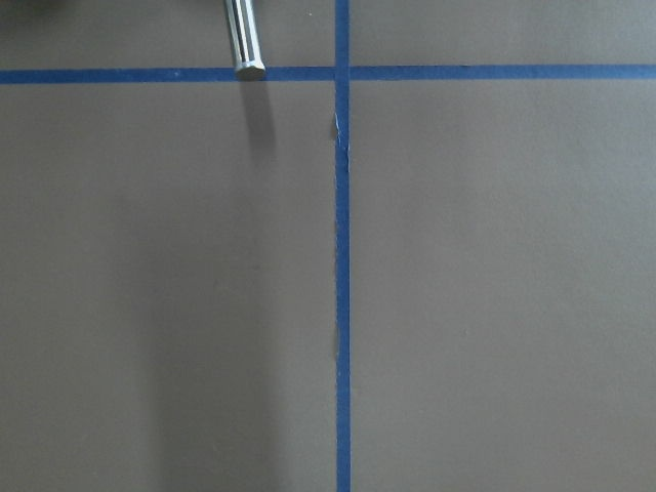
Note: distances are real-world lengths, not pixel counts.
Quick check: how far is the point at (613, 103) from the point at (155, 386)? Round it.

The actual distance between the point at (613, 103) and the point at (155, 386) is close to 0.39 m.

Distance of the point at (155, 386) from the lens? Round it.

Looking through the camera, the point at (155, 386) is about 0.34 m away.

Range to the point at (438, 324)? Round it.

The camera sees the point at (438, 324) at a depth of 0.34 m.

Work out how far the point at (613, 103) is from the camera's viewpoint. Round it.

Seen from the camera, the point at (613, 103) lies at a depth of 0.34 m.

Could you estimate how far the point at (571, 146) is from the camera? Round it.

Seen from the camera, the point at (571, 146) lies at a depth of 0.34 m.

